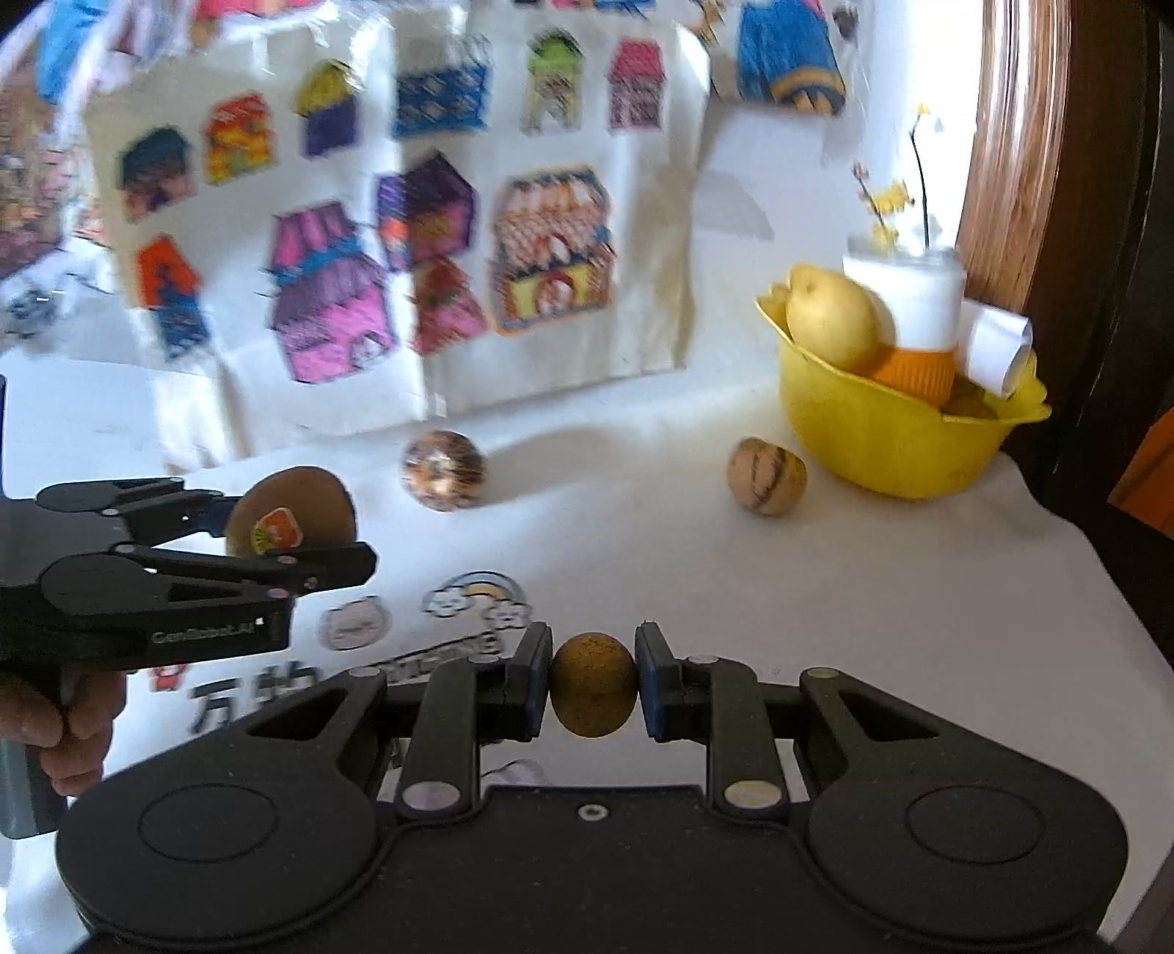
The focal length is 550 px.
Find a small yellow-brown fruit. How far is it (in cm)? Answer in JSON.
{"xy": [764, 475], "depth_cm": 30.7}
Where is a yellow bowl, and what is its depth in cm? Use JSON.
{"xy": [874, 435], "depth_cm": 29.2}
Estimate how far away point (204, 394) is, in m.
0.280
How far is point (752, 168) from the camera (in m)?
0.324
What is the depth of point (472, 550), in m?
0.313
